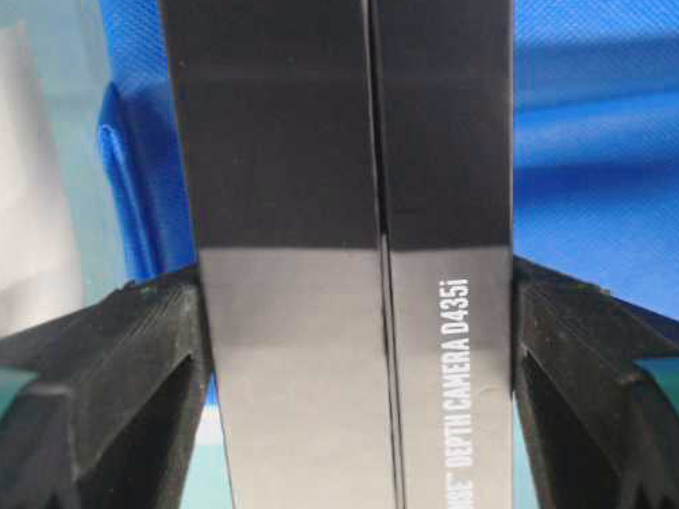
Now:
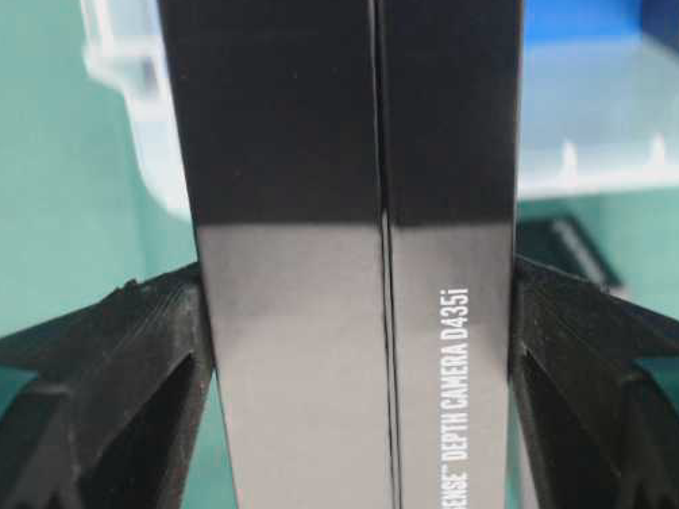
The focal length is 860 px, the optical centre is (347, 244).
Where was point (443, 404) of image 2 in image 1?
moved
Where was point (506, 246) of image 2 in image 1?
moved
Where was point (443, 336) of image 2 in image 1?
moved
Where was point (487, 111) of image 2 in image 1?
moved
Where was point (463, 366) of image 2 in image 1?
moved
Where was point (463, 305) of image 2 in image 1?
moved
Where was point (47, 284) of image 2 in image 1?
out of view
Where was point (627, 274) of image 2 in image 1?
out of view
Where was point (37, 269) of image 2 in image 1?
out of view
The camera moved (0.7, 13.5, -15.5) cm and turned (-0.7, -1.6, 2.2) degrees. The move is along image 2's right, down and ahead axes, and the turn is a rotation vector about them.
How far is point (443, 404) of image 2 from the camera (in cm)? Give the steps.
Same point in image 1: it moved, so can't triangulate
Depth by eye ≈ 15.7 cm
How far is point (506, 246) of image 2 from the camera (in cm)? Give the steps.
Same point in image 1: it moved, so can't triangulate
Depth by eye ≈ 14.5 cm
